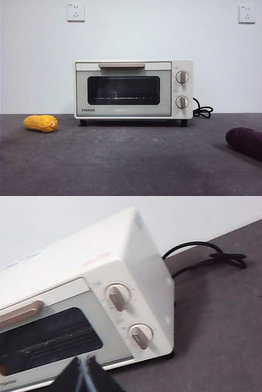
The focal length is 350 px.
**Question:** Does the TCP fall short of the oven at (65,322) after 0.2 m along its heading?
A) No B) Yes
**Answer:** B) Yes

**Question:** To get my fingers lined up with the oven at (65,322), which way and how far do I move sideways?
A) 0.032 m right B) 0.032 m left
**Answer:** B) 0.032 m left

